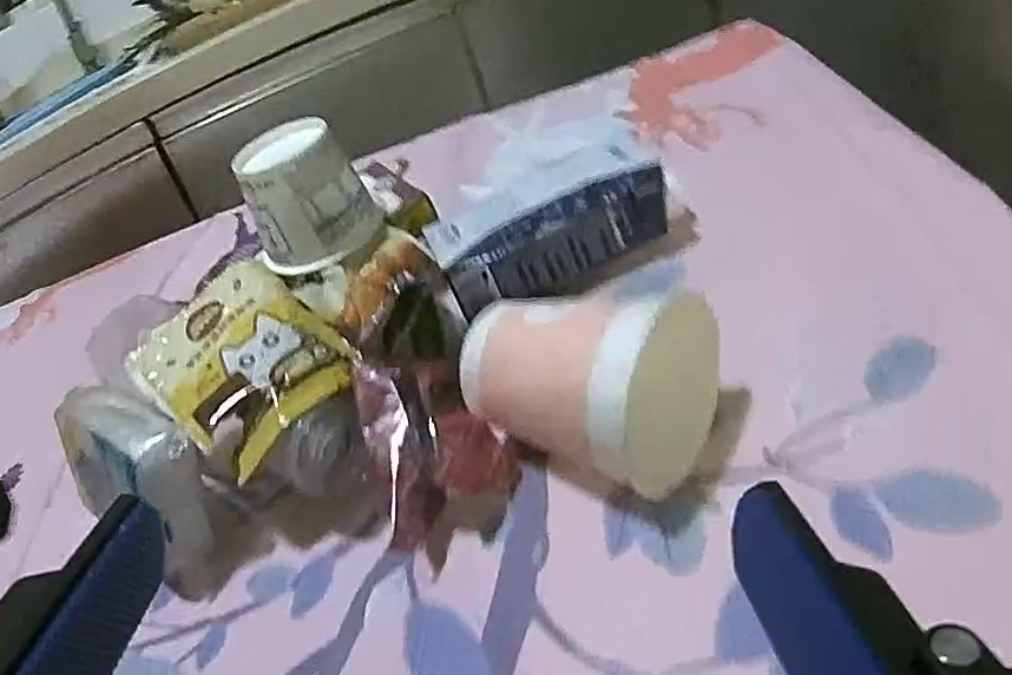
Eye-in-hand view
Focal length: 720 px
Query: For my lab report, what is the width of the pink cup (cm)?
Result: 5.9
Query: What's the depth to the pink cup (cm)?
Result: 22.8
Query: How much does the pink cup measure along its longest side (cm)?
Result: 9.8
